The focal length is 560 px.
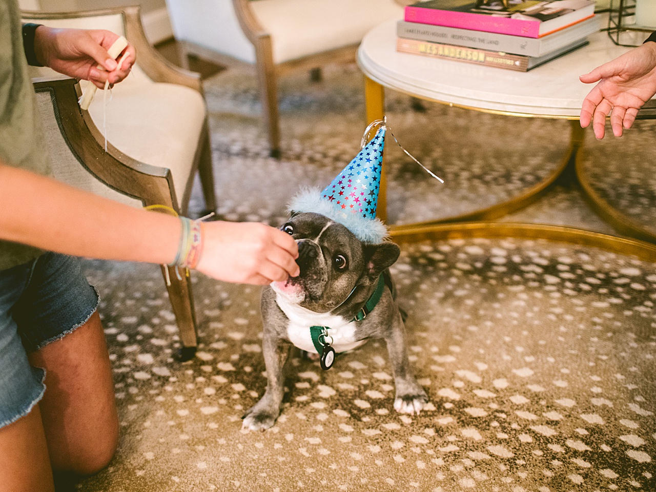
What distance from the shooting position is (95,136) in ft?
4.20

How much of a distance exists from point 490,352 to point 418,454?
15.7 inches

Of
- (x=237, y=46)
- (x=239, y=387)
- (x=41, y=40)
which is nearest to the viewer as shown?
(x=41, y=40)

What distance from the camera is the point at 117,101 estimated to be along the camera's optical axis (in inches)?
67.9

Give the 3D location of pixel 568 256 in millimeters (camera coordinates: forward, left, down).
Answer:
(1907, -811, 35)

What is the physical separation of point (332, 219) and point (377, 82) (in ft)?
2.17

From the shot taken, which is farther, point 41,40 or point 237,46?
point 237,46

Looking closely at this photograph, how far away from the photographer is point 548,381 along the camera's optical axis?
142 centimetres

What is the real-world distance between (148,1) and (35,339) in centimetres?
406

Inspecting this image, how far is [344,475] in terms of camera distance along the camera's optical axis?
3.97ft

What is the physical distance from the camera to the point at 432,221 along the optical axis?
81.7 inches

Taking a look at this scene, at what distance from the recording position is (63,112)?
123 cm

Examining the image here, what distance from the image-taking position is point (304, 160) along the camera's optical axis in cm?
264

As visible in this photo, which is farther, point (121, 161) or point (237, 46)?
point (237, 46)

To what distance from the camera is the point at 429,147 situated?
8.77 ft

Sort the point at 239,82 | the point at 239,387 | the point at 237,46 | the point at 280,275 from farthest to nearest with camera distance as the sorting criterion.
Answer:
the point at 239,82
the point at 237,46
the point at 239,387
the point at 280,275

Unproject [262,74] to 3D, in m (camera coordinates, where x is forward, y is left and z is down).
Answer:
(2.52, 0.29, -0.77)

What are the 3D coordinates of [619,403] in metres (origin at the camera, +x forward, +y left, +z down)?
(1.35, -0.70, 0.37)

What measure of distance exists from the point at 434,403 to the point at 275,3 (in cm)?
217

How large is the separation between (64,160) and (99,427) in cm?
60

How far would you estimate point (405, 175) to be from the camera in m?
2.46

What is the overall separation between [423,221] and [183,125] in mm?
953

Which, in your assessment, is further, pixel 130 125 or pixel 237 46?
pixel 237 46
